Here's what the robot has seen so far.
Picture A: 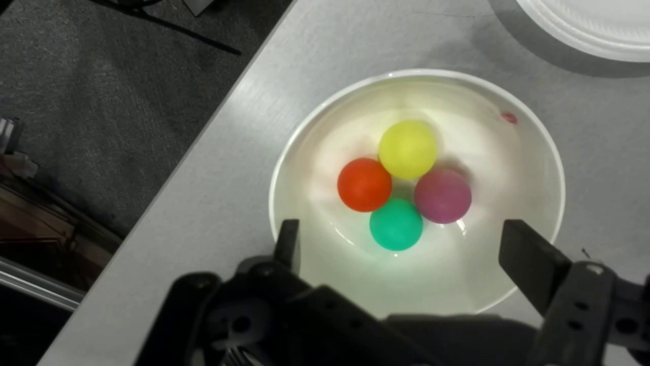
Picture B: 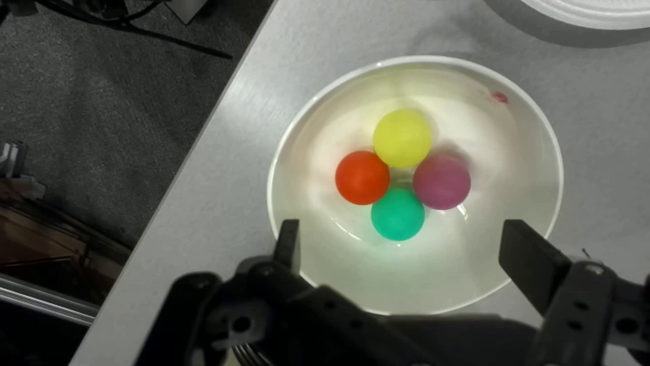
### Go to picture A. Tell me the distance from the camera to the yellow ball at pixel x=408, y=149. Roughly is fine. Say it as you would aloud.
twenty-four centimetres

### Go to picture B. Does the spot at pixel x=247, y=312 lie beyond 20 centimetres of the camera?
no

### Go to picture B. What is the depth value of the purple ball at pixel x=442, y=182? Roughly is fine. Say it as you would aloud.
twenty-six centimetres

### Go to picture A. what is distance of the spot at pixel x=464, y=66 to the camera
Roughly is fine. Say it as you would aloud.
twenty-six centimetres

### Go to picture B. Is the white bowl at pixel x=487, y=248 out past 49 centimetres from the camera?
no

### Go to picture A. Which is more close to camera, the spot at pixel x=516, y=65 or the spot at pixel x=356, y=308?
the spot at pixel x=356, y=308

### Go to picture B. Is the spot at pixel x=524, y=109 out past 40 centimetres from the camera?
no

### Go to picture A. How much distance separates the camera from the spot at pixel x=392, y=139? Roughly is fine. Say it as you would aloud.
twenty-five centimetres

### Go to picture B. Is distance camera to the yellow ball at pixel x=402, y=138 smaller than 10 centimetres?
no

